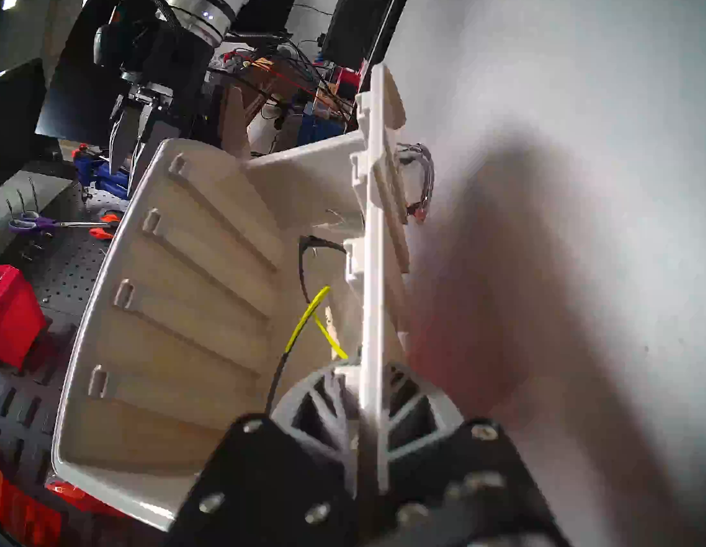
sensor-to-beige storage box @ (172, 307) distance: 19.4 centimeters
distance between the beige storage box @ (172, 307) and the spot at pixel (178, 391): 5.2 centimeters
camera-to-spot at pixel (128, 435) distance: 14.7 centimeters
